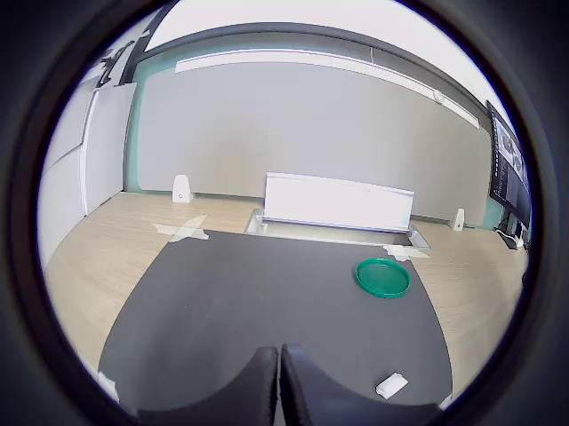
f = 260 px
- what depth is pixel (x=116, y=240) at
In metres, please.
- About 0.338 meters from the camera.
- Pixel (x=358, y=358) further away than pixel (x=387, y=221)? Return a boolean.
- False
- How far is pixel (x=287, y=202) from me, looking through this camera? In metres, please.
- The depth is 0.497 meters.
